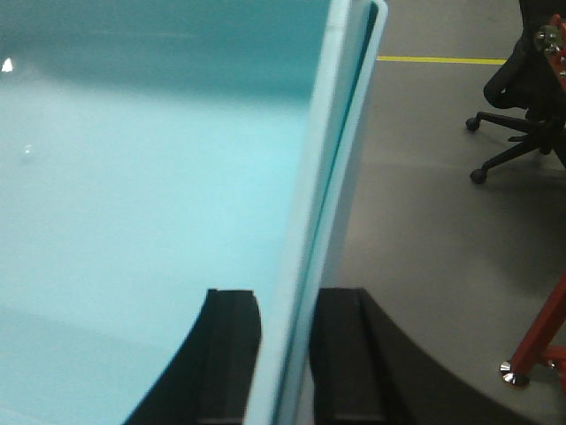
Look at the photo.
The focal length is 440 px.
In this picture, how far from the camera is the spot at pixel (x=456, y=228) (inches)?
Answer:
about 62.9 inches
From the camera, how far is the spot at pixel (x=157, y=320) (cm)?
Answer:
about 22.8 centimeters
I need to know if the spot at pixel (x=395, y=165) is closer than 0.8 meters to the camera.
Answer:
no
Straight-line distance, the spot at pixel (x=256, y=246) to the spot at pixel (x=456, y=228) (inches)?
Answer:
about 59.7 inches
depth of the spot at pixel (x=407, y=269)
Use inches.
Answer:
about 59.3 inches
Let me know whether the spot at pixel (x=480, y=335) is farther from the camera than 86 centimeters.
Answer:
yes
